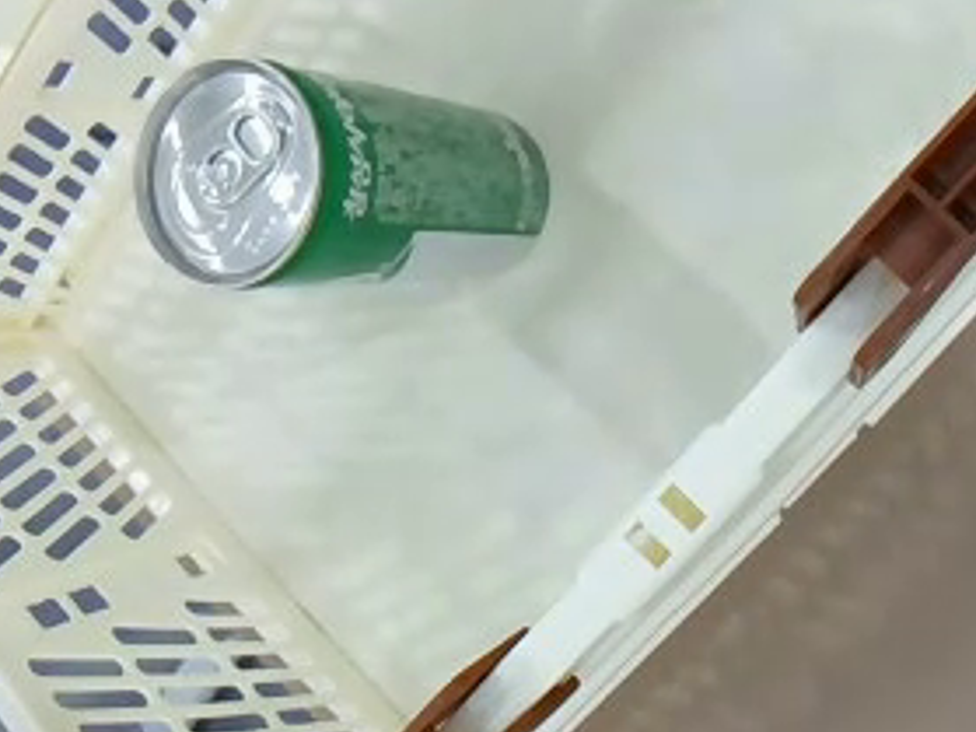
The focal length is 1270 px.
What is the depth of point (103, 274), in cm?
44.2
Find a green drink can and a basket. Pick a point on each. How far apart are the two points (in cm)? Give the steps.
Green drink can: pixel (278, 176), depth ≈ 26.5 cm
Basket: pixel (40, 537), depth ≈ 36.8 cm
Gap across the image ≈ 12.9 cm
Depth gap = 36.8 - 26.5 = 10.3 cm
Distance = sqrt(gap across the image^2 + depth gap^2) = sqrt(12.9^2 + 10.3^2) = 16.5 cm
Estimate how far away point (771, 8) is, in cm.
34.8
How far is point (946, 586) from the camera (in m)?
0.356
